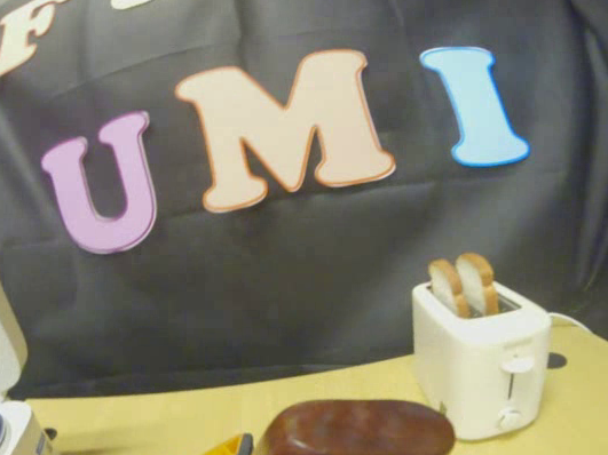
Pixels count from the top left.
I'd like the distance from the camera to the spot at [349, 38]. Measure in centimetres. I'd say 67.2cm.
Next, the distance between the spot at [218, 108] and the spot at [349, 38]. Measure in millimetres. 322mm or so.
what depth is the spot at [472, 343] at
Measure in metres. The spot at [472, 343] sits about 0.330m away.
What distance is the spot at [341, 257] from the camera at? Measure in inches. That's 26.9in.
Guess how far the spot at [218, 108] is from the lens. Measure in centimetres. Estimated at 64.9cm.
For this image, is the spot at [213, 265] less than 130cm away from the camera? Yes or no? Yes
